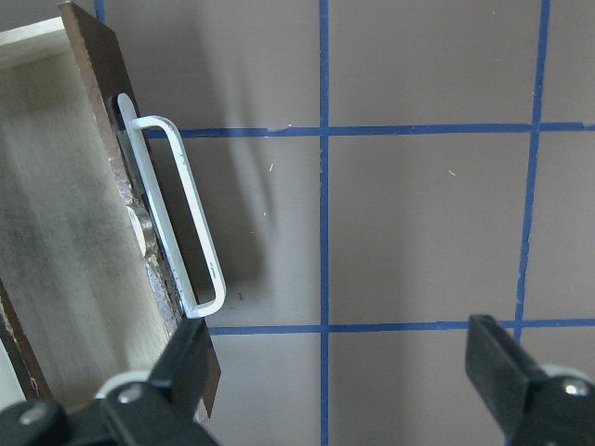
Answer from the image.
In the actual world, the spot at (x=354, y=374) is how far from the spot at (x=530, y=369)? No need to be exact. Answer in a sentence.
The spot at (x=354, y=374) and the spot at (x=530, y=369) sit about 46 centimetres from each other.
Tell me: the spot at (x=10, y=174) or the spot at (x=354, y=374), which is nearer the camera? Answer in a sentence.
Looking at the spot at (x=10, y=174) and the spot at (x=354, y=374), what sits nearer the lens is the spot at (x=10, y=174).
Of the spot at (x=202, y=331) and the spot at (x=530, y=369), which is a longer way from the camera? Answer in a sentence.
In terms of distance to the camera, between the spot at (x=202, y=331) and the spot at (x=530, y=369) the larger belongs to the spot at (x=202, y=331).
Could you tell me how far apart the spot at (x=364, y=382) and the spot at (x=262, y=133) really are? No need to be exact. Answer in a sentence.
The distance of the spot at (x=364, y=382) from the spot at (x=262, y=133) is about 33 centimetres.
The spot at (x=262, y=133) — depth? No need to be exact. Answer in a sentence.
From the lens, the spot at (x=262, y=133) is about 48 centimetres away.
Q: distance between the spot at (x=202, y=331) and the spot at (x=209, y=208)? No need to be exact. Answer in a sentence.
The spot at (x=202, y=331) and the spot at (x=209, y=208) sit about 37 centimetres from each other.
